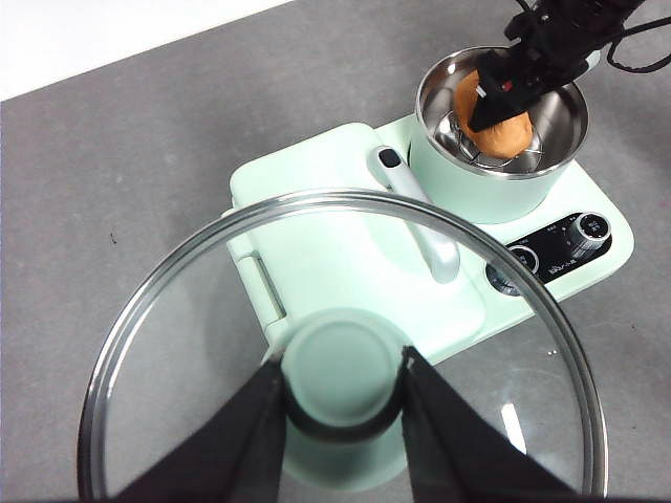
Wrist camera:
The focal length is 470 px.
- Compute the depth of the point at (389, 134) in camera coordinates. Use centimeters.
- about 53.0 centimeters
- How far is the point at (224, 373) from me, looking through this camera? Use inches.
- about 18.9 inches
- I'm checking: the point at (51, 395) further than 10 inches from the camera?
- yes
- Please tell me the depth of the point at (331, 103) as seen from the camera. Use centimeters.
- about 63.7 centimeters
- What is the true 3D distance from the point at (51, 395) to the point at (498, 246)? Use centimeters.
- about 47.8 centimeters
